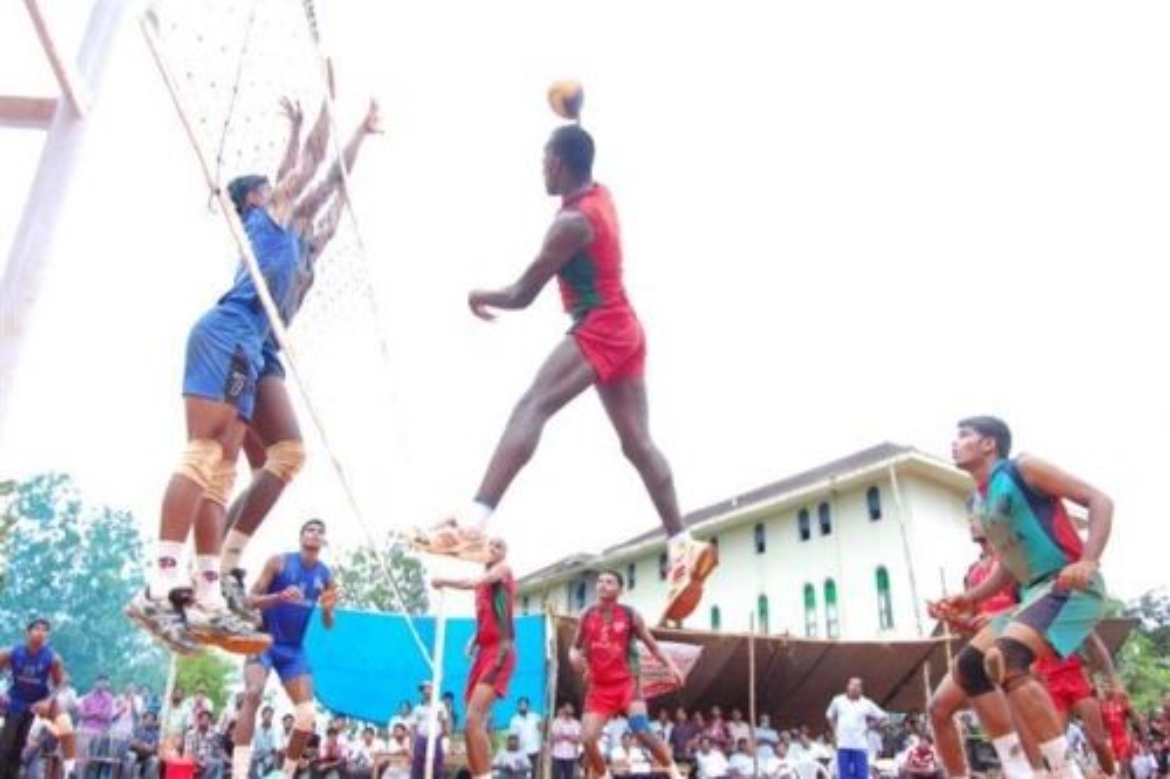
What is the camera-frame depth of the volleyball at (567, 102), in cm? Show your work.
Edge pixels: (568, 79), (568, 120)
Actual span parallel to the image plane ≈ 19.3 cm
Span in the image = 120 − 79 = 41 px
Focal length ≈ 950 px
Distance from the camera = focal length × actual span / span in the image = 950 × 19.3 / 41 = 447.2 cm
